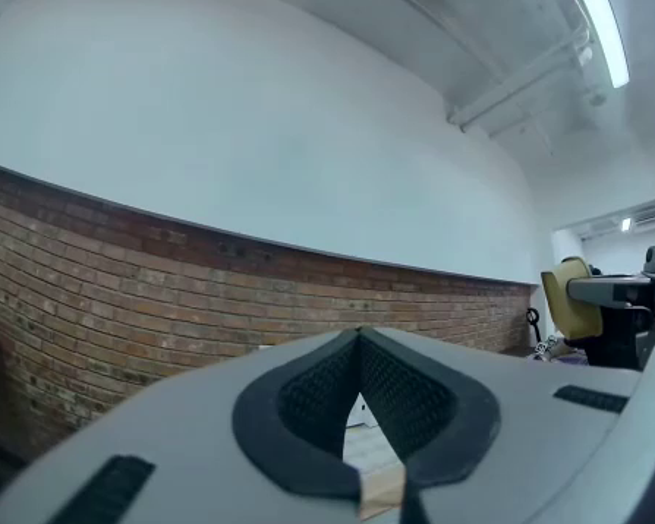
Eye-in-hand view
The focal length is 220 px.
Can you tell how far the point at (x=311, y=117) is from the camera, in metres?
1.004 m
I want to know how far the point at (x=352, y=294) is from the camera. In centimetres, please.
116.7 cm
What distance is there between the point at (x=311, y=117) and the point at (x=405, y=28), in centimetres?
130.4 cm
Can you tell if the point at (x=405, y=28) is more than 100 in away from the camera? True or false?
False
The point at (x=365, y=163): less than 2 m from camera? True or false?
True
